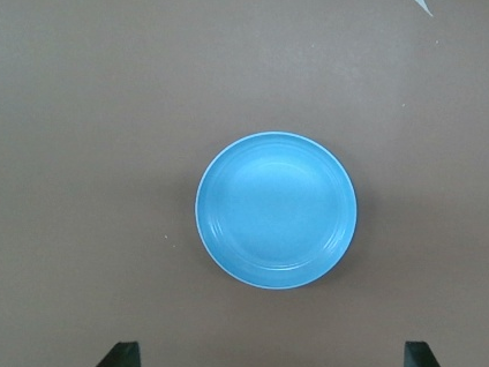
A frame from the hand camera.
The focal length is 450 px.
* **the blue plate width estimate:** 0.196 metres
